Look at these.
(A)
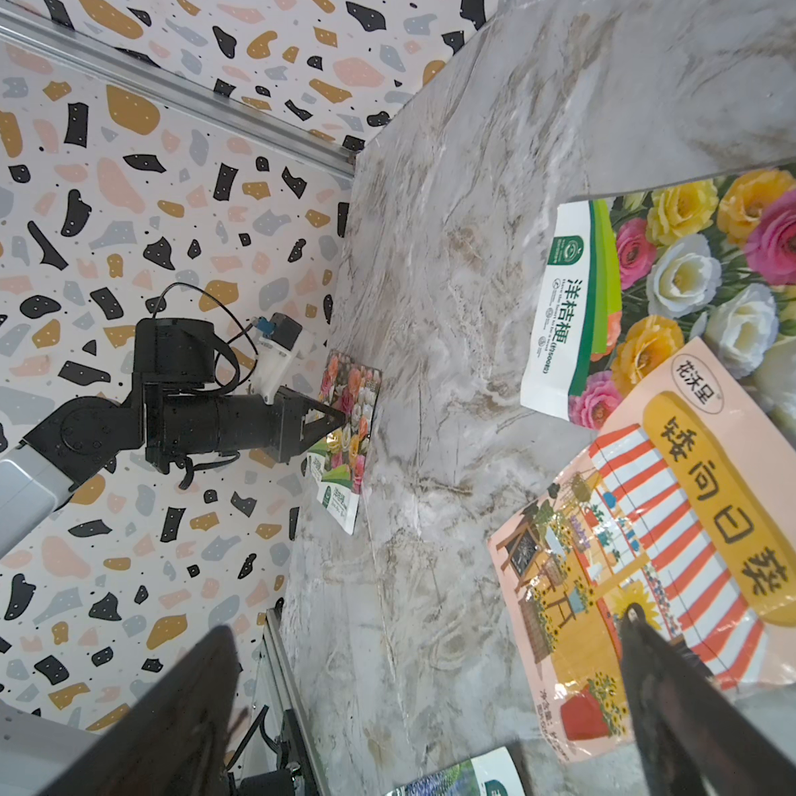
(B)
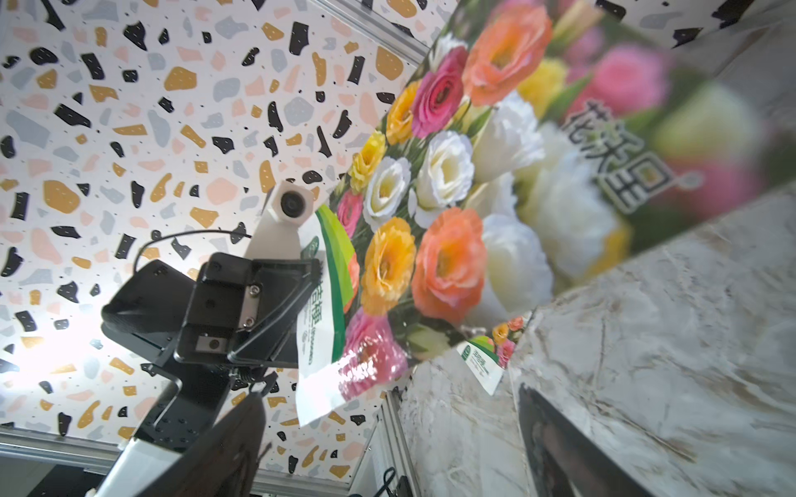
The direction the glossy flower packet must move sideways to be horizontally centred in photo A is left.
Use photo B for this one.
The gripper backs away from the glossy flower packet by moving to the left.
